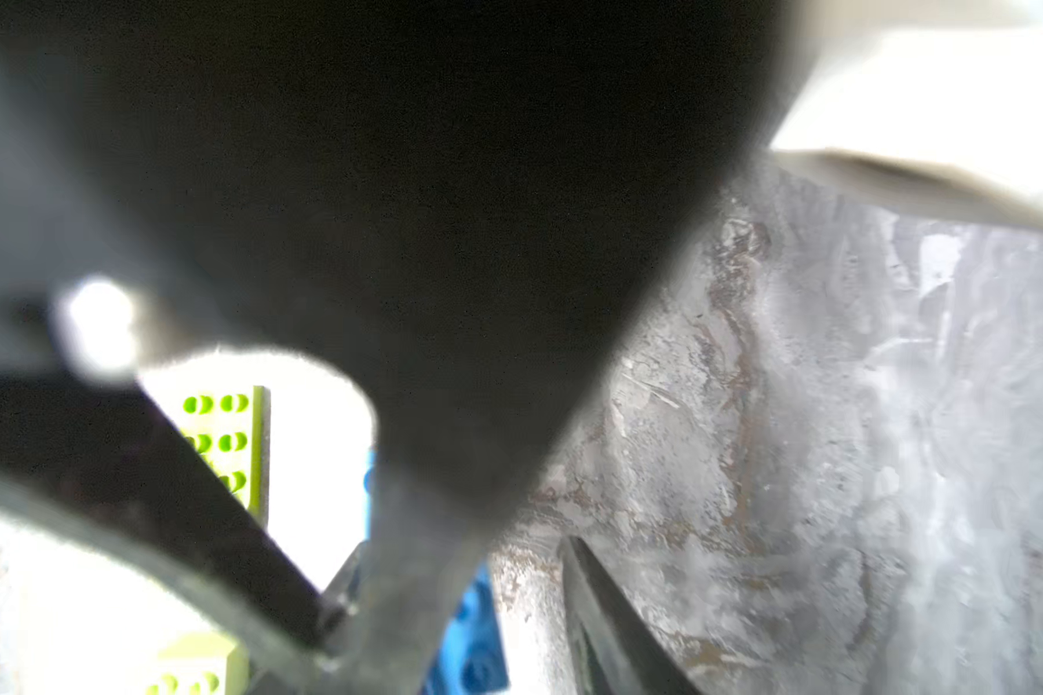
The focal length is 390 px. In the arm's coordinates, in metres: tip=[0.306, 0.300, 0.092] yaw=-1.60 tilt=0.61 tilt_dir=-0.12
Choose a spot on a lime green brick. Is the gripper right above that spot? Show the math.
Lime green brick: at (218, 421)
Spot straight below the gripper: (465, 486)
Offset right in the image ≈ -0.113 m
Offset up in the image ≈ 0.027 m
Image right, in the arm's axes = (cos(yaw), sin(yaw)) = (cos(-1.60), sin(-1.60)) = (-0.029, -1.000)
Image up, in the arm's axes = (-sin(yaw), cos(yaw)) = (1.000, -0.029)
Move = offset right · image right + offset up · image up = -0.113 · (-0.029, -1.000) + 0.027 · (1.000, -0.029) = (0.030, 0.112) m
Target = tip + move = (0.306, 0.300) + (0.030, 0.112) = (0.336, 0.412) m
Distance to move = √(0.030² + 0.112²) = 0.116 m
Lined up (within 0.02 m)? 0.116 ≥ 0.02, so no
